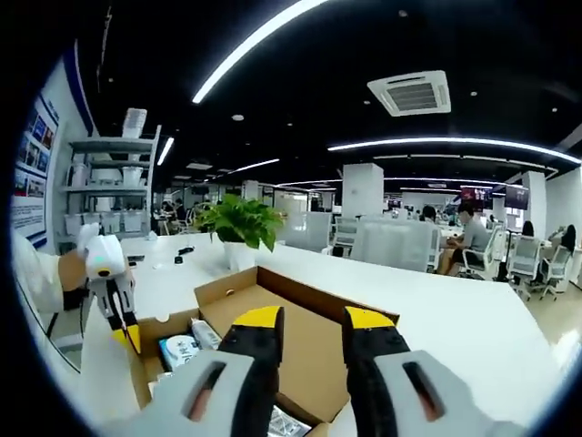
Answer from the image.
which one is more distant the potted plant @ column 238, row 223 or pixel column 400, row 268 pixel column 400, row 268
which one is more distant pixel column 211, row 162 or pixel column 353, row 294 pixel column 211, row 162
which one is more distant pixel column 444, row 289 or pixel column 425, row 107 pixel column 425, row 107
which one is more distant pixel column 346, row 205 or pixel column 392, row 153 pixel column 346, row 205
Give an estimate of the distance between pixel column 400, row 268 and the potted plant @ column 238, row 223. 0.83 m
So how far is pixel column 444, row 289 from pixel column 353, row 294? 0.38 m
